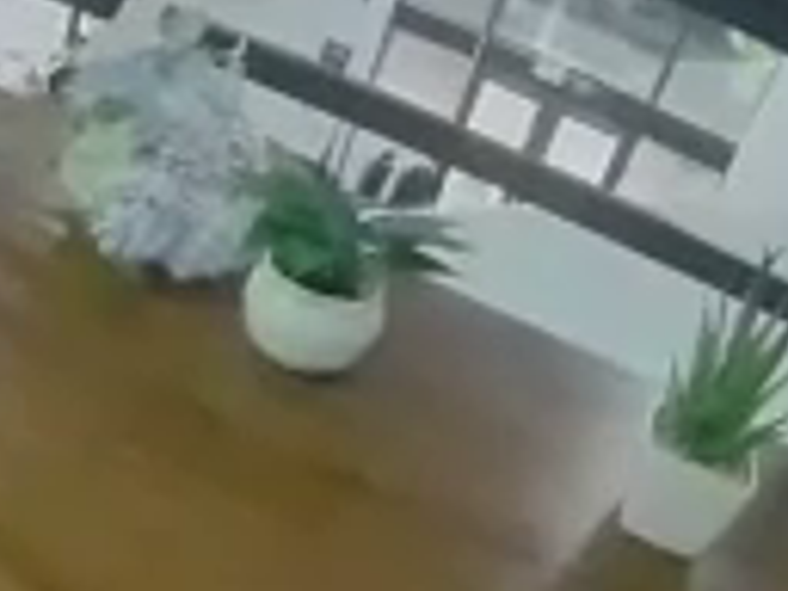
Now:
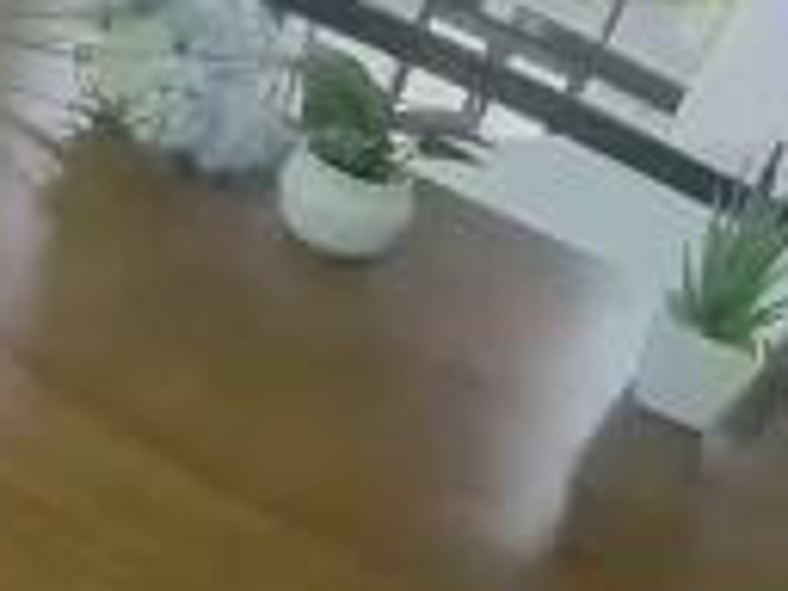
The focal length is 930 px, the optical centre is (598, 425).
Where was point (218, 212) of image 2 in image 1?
[182, 327]
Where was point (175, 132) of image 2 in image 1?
[139, 242]
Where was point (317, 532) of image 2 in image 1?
out of view
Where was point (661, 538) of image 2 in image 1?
out of view
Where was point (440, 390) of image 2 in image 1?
[400, 525]
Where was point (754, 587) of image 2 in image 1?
out of view
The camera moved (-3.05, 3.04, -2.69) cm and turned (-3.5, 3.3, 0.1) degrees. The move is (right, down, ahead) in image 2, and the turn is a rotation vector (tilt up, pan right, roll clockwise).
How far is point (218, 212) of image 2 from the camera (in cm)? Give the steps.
Same point in image 1: (182, 327)
Lens distortion: too large to triangulate
Estimated depth ~ 40.9 cm
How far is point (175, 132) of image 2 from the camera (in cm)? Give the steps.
Same point in image 1: (139, 242)
Lens distortion: too large to triangulate
Estimated depth ~ 40.4 cm
